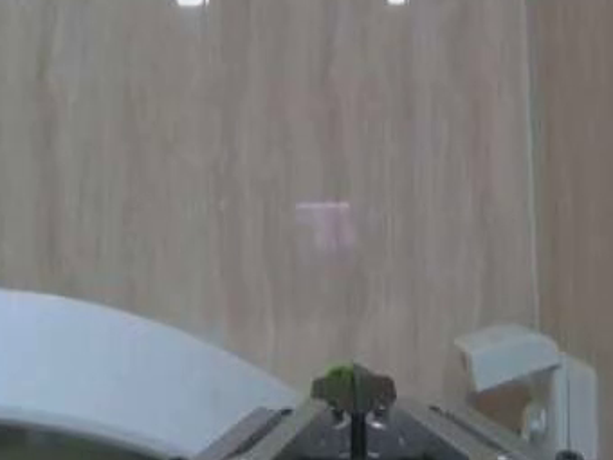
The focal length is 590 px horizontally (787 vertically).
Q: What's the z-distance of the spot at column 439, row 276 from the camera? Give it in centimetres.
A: 78.2 centimetres
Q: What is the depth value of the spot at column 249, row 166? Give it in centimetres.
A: 78.0 centimetres
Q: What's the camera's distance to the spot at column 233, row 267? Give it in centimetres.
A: 77.6 centimetres
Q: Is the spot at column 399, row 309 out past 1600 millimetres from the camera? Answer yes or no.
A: no
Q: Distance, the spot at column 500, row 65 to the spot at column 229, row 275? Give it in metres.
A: 0.430 metres
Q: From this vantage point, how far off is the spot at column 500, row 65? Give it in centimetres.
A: 79.8 centimetres
